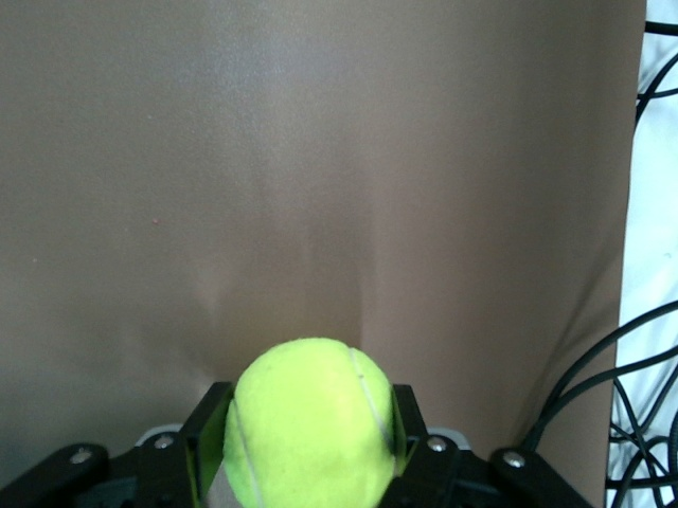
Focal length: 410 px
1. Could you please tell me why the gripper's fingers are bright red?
The gripper's fingers are actually black, not bright red.
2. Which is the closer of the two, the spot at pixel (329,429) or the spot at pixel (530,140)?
the spot at pixel (329,429)
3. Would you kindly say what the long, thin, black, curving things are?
Black cables
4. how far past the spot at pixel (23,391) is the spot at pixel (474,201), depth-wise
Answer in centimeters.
4.9 cm
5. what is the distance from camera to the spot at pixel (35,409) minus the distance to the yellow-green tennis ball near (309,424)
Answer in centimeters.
2.3 cm
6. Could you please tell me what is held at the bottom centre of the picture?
A tennis ball
